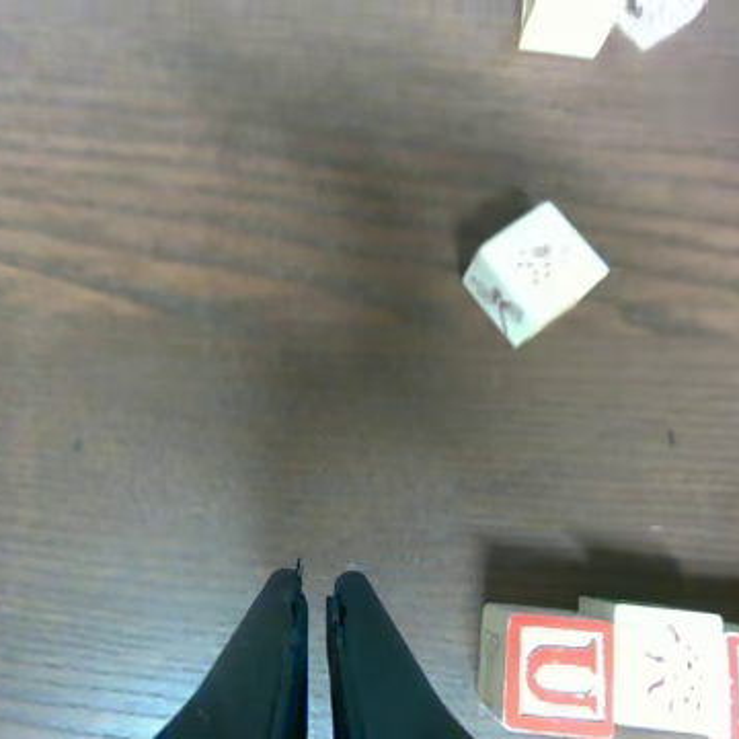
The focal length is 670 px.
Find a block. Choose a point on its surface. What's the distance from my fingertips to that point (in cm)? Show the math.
Where the fingertips would meet: pixel (312, 607), depth ~ 9.5 cm
Block: pixel (534, 269), depth ~ 20.9 cm
Ahead = object depth - fingertip depth = 20.9 - 9.5 = 11.4 cm
Right of the fingertips ~ 6.9 cm
Down from the fingertips ~ -6.6 cm
Total distance = sqrt(ahead**2 + right**2 + down**2) = sqrt(11.4**2 + 6.9**2 + (-6.6)**2) = 14.9 cm
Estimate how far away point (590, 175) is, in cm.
25.2
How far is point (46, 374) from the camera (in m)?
0.23
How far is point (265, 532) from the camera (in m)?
0.22
